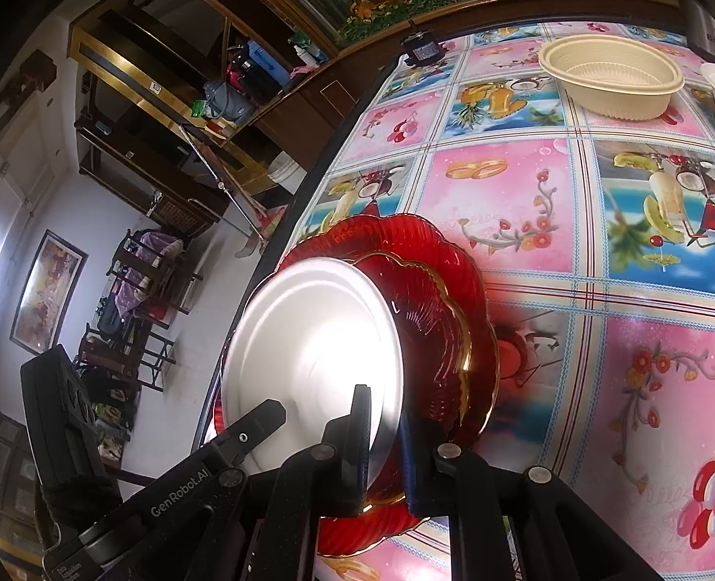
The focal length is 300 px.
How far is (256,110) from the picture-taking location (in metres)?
1.44

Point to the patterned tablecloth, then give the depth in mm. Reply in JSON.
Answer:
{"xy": [589, 224], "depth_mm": 140}

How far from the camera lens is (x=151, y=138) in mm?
2909

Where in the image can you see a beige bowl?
(613, 72)

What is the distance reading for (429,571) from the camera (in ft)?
0.32

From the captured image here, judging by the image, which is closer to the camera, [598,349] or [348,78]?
[598,349]

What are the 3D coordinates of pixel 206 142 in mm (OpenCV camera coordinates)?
(-1102, -1089, 1793)

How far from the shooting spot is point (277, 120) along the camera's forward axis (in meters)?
1.39

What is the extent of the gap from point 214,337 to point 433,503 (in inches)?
90.13

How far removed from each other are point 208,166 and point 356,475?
228.0cm

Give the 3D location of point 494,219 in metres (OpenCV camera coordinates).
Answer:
(0.092, -0.050, 0.185)

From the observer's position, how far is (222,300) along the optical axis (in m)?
2.22

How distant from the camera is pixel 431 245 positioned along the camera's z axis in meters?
0.15

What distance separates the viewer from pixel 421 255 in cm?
15.8

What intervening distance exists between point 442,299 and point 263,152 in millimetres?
2165

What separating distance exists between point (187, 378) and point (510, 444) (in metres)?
2.55

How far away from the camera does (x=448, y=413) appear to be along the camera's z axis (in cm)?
11.3

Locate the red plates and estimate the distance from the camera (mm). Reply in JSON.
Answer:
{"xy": [447, 330], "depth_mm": 133}

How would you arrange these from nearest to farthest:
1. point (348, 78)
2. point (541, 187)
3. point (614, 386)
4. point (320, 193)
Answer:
point (614, 386) → point (541, 187) → point (320, 193) → point (348, 78)

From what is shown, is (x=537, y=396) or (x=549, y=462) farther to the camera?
(x=537, y=396)
